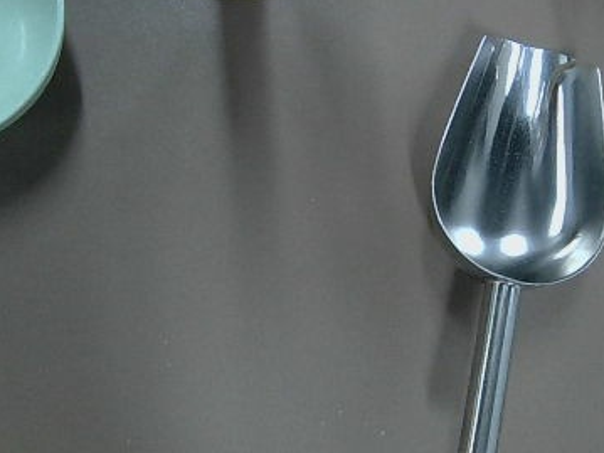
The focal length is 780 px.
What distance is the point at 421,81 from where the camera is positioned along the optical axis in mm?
444

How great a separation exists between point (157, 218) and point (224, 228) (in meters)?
0.036

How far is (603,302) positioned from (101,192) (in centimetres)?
28.7

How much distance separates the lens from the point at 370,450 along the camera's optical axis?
42.1cm

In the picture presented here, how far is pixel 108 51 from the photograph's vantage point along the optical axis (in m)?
0.429

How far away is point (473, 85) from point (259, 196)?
0.131m

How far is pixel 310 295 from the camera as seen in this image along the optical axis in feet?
1.398

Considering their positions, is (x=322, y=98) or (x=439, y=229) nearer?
(x=439, y=229)

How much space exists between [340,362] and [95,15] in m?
0.232

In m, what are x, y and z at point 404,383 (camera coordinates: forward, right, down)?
(0.426, 0.057, 0.086)

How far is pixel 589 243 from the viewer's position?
0.401m

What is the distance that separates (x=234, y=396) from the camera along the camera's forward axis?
1.369 feet

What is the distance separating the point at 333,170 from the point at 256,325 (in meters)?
0.096

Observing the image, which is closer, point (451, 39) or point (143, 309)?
point (143, 309)

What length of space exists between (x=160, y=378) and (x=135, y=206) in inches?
3.66

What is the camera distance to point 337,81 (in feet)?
1.441

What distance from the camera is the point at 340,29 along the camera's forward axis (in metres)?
0.442

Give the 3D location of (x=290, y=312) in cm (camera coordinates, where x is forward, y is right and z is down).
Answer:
(42.4, -0.6, 4.7)

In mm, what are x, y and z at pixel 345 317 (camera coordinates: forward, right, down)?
(427, 24, 50)

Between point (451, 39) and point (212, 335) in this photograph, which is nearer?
point (212, 335)

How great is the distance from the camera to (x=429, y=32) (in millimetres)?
447
